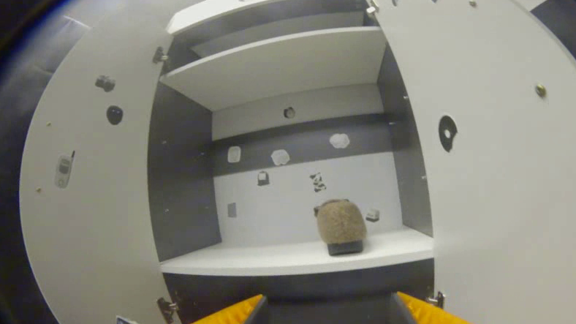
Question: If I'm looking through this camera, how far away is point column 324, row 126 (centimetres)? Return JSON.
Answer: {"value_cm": 61.9}

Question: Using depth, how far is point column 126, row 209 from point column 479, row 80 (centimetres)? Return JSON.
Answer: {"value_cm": 49.2}

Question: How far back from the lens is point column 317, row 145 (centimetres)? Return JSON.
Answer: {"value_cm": 61.3}

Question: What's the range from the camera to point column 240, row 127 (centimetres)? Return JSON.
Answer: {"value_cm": 67.8}

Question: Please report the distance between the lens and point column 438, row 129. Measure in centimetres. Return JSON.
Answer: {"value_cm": 22.5}

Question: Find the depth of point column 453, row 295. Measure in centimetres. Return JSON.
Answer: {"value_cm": 17.5}

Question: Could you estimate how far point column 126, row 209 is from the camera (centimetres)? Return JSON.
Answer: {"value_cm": 32.4}

